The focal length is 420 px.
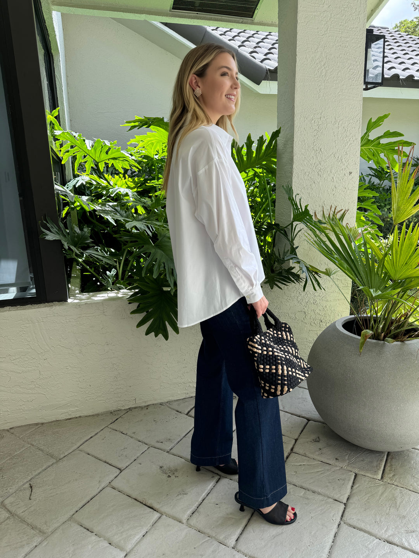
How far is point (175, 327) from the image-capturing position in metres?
2.23

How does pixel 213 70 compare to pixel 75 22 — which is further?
pixel 75 22

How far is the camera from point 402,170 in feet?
6.52

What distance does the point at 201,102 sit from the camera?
58.9 inches

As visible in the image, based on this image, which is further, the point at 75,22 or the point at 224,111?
the point at 75,22

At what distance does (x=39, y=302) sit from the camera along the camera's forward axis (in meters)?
2.25

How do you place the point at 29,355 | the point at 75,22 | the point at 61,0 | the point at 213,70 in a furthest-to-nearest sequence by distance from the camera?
1. the point at 75,22
2. the point at 61,0
3. the point at 29,355
4. the point at 213,70

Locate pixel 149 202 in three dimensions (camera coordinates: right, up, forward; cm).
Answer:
(-38, 49, 269)

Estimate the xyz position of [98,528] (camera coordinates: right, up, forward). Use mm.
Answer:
(-431, -973, 1630)

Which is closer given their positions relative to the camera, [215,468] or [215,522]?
[215,522]

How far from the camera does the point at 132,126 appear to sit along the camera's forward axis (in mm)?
2896

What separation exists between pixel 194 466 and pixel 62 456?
66 centimetres

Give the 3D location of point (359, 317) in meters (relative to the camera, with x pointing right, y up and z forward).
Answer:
(0.77, -0.20, 2.14)

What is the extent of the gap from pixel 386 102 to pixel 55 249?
704 centimetres

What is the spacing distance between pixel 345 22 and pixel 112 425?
2567 millimetres

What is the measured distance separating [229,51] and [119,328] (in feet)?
4.92

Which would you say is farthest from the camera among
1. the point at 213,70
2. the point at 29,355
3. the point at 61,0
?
the point at 61,0

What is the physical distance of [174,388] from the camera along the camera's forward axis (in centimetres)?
253

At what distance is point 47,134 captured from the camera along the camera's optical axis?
209 centimetres

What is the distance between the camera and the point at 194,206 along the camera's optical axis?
143cm

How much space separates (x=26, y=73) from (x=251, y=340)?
1657 mm

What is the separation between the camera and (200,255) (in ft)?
4.80

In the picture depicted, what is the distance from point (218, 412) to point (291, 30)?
6.78 feet
